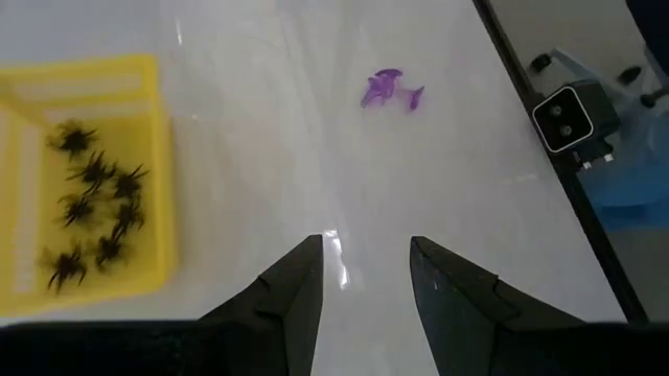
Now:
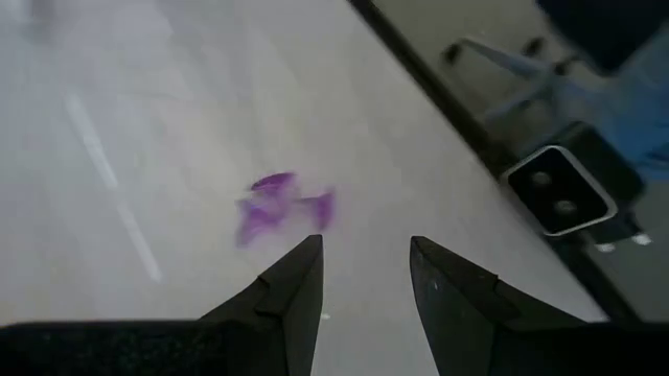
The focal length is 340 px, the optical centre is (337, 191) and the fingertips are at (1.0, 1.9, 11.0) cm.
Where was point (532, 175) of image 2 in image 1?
[551, 108]
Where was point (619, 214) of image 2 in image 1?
[594, 132]
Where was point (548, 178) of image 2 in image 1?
[560, 110]
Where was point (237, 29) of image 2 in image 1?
out of view
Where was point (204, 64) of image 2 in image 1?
out of view
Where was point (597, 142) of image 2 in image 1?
[598, 91]
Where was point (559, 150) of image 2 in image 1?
[572, 90]
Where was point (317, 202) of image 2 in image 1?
[410, 94]
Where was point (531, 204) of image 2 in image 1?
[546, 129]
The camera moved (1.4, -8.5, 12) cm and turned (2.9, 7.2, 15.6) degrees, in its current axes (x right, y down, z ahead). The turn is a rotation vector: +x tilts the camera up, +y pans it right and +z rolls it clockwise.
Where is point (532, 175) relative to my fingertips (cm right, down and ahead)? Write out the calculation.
Match in image 1: (551, 108)
Lens distortion: small
Corrected for the turn = (551, 108) rotated by (-2.9, -7.2, -15.6) degrees = (469, 86)
Disparity in y = 86 - 175 = -89 px
Pixels from centre = 86 - 191 = -105 px
Depth = (focal length * move down - pixels from centre * move ahead) / disparity = (340 * (-8.5) - (-105) * 12) / (-89) = (-2890 - (-1260)) / (-89) = -1630 / (-89) = 18.3 cm
Right of the camera = (x - centre x) * depth / focal length = (532 - 337) * 18.3 / 340 = 10.5 cm
Down from the camera = (y - centre y) * depth / focal length = (175 - 191) * 18.3 / 340 = -0.9 cm
Offset = (right, down, depth) - fingertips = (10.5, -0.9, 18.3) - (1.0, 1.9, 11.0) = (9.5, -2.8, 7.3) cm
Would closing now pinch that exact spot? no
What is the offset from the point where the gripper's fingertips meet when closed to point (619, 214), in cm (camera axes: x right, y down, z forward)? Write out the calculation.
Match in image 1: (594, 132)
Lens distortion: small
Corrected for the turn = (594, 132) rotated by (-2.9, -7.2, -15.6) degrees = (510, 98)
Disparity in y = 98 - 214 = -116 px
Pixels from centre = 98 - 191 = -93 px
Depth = (focal length * move down - pixels from centre * move ahead) / disparity = (340 * (-8.5) - (-93) * 12) / (-116) = (-2890 - (-1116)) / (-116) = -1774 / (-116) = 15.3 cm
Right of the camera: about 12.9 cm
Down from the camera: about 1.1 cm
Offset = (right, down, depth) - fingertips = (12.9, 1.1, 15.3) - (1.0, 1.9, 11.0) = (11.9, -0.8, 4.3) cm
Would closing now pinch that exact spot? no
